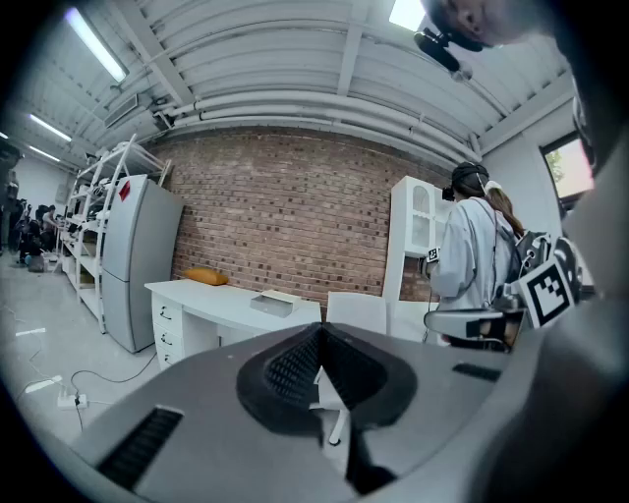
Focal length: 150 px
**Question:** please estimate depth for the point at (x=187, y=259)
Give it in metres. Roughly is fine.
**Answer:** 1.23 m

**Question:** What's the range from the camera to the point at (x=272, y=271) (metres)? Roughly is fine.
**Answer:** 1.28 m

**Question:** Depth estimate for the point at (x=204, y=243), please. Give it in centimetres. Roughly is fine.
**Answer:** 126 cm

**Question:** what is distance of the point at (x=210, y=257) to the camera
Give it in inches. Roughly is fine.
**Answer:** 49 in

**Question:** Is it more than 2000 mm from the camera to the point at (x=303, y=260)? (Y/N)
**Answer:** N

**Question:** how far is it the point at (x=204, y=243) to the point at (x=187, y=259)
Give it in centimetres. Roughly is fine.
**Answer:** 28 cm

